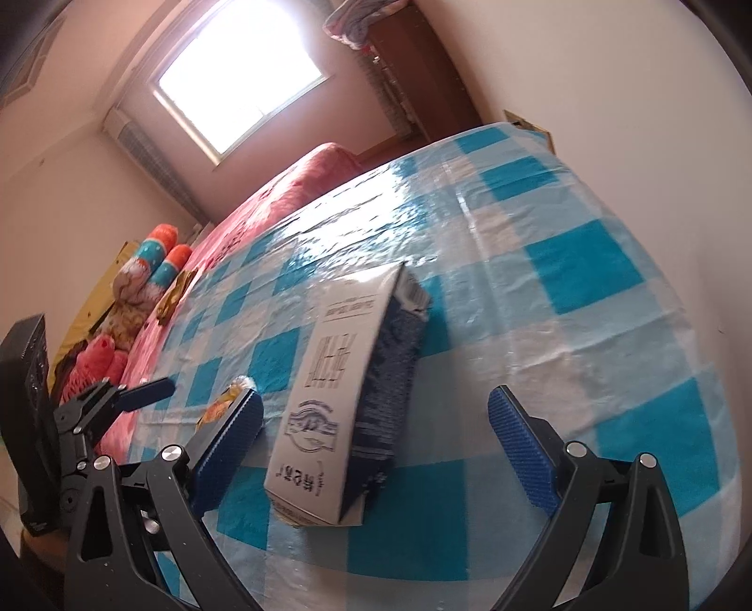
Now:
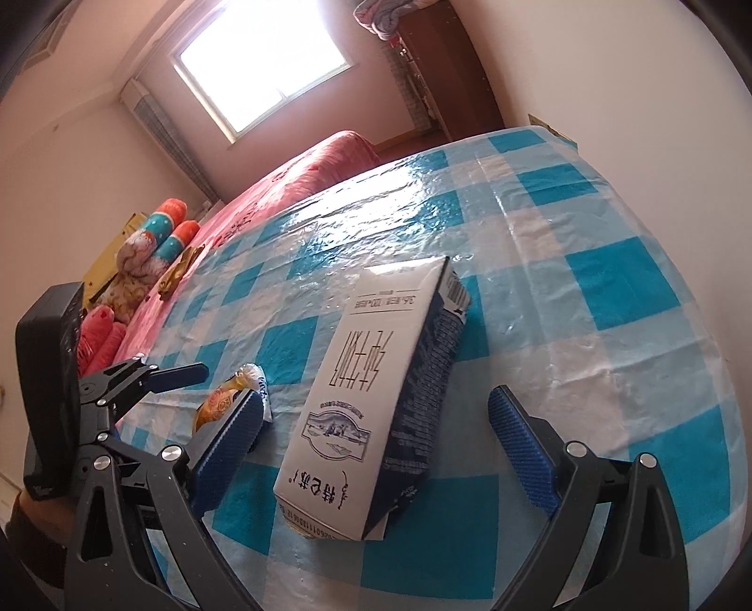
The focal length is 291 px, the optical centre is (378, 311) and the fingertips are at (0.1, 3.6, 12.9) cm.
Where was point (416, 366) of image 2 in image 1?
[377, 363]
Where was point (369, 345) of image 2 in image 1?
[336, 348]
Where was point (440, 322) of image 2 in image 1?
[401, 321]
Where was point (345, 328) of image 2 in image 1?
[318, 335]
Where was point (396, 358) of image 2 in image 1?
[358, 357]
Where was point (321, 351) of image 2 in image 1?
[303, 358]
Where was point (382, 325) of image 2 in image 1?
[347, 329]
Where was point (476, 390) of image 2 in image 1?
[441, 383]
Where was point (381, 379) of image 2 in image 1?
[346, 377]
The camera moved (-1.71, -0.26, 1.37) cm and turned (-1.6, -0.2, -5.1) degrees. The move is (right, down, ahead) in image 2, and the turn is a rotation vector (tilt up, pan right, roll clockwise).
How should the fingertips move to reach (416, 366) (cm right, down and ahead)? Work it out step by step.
In image 1: (377, 363)
Lens distortion: small
Without the rotation = (377, 363) rotated by (1.6, 0.2, 5.1) degrees = (374, 354)
Disparity in x = 374 - 416 = -42 px
Pixels from centre = 374 - 378 = -4 px
Depth = (focal length * move right - pixels from centre * move ahead) / disparity = (291 * (-1.71) - (-4) * 1.37) / (-42) = (-497.61 - (-5.48)) / (-42) = -492.13 / (-42) = 11.7 cm
Right of the camera = (x - centre x) * depth / focal length = (416 - 378) * 11.7 / 291 = 1.5 cm
Down from the camera = (y - centre y) * depth / focal length = (366 - 311) * 11.7 / 291 = 2.2 cm
From the fingertips = (right, down, depth) - fingertips = (1.5, 2.2, 11.7) - (0.1, 3.6, 12.9) = (1.4, -1.4, -1.2) cm
Between the fingers? maybe
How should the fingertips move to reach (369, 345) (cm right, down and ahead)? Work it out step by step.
In image 1: (336, 348)
Lens distortion: small
Without the rotation = (336, 348) rotated by (1.6, 0.2, 5.1) degrees = (334, 336)
Disparity in x = 334 - 369 = -35 px
Pixels from centre = 334 - 378 = -44 px
Depth = (focal length * move right - pixels from centre * move ahead) / disparity = (291 * (-1.71) - (-44) * 1.37) / (-35) = (-497.61 - (-60.28)) / (-35) = -437.33 / (-35) = 12.5 cm
Right of the camera = (x - centre x) * depth / focal length = (369 - 378) * 12.5 / 291 = -0.4 cm
Down from the camera = (y - centre y) * depth / focal length = (345 - 311) * 12.5 / 291 = 1.5 cm
From the fingertips = (right, down, depth) - fingertips = (-0.4, 1.5, 12.5) - (0.1, 3.6, 12.9) = (-0.5, -2.1, -0.4) cm
Between the fingers? no
